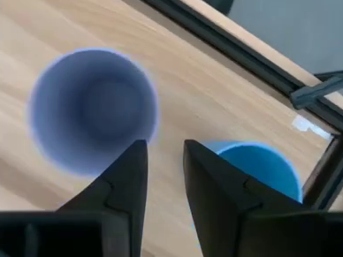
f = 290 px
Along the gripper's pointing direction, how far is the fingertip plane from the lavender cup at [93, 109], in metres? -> about 0.173 metres
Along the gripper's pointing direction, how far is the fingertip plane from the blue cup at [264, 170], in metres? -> about 0.092 metres
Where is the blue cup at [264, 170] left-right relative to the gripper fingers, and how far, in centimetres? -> 8.4 centimetres right
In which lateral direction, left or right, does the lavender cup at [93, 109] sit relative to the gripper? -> left
